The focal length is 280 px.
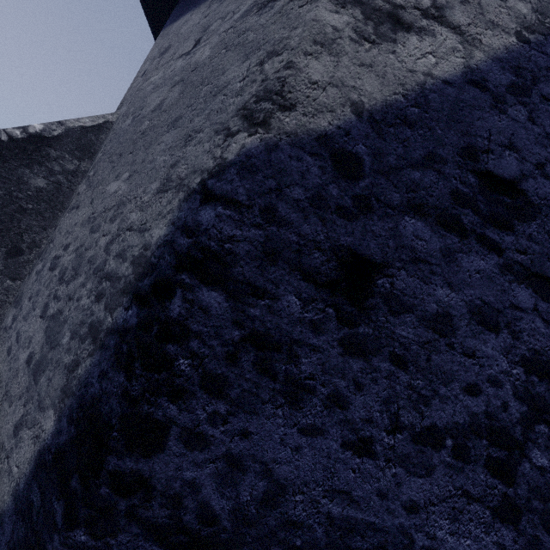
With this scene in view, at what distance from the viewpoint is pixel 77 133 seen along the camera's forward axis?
348 cm

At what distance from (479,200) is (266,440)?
1.87m

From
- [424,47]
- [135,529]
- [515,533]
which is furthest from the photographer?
[424,47]

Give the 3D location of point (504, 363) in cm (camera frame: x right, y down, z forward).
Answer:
(132, 51, 158)

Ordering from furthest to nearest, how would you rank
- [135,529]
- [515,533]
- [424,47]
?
[424,47] > [515,533] > [135,529]

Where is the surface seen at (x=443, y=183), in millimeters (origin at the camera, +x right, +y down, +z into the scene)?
(1038, -563, 1690)

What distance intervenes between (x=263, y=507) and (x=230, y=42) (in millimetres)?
3351

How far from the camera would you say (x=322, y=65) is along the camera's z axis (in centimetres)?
173

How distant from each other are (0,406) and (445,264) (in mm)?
3573

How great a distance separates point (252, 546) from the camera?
4.47 feet

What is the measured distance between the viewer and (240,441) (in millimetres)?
1420

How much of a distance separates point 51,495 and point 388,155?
2.69 metres

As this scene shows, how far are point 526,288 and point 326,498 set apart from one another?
166cm

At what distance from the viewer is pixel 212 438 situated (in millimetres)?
1411

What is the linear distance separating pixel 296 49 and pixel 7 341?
12.2 ft

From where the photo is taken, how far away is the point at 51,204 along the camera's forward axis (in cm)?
339

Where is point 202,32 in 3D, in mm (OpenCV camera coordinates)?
(-773, -2583, 2926)

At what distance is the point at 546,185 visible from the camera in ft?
5.72

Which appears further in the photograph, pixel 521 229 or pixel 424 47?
pixel 424 47

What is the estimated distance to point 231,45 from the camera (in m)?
2.35

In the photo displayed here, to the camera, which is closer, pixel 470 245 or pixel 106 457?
pixel 106 457

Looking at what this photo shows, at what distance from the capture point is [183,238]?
167cm

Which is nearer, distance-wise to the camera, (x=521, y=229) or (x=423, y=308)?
(x=423, y=308)
